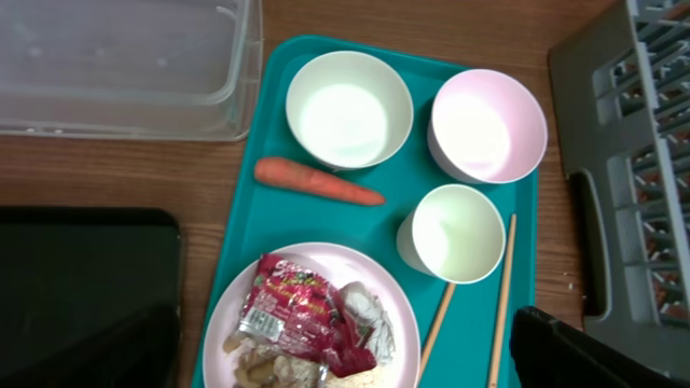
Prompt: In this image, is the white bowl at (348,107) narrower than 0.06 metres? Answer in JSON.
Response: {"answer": false}

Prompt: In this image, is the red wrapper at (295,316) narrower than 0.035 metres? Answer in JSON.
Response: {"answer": false}

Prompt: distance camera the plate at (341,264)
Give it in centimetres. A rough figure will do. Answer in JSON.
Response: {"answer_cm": 33}

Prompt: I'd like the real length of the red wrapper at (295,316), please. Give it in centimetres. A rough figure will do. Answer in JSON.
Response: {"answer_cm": 10}

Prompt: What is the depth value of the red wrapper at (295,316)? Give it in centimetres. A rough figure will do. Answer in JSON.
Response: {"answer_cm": 30}

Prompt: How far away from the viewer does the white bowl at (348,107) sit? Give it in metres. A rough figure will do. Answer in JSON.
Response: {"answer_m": 0.37}

